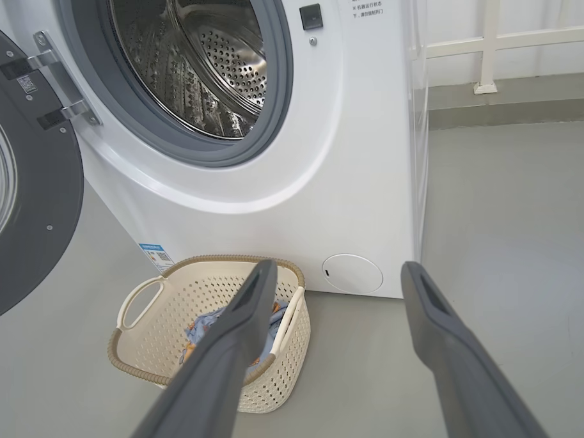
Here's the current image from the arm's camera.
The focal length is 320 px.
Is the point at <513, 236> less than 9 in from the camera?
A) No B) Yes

A) No

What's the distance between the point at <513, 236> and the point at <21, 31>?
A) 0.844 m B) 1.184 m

A) 0.844 m

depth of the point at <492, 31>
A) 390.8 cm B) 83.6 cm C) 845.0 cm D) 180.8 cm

B) 83.6 cm

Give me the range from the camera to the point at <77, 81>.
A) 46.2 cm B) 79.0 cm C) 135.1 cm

A) 46.2 cm

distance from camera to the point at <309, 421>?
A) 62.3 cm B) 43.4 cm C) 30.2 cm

B) 43.4 cm

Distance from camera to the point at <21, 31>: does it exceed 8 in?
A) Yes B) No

A) Yes

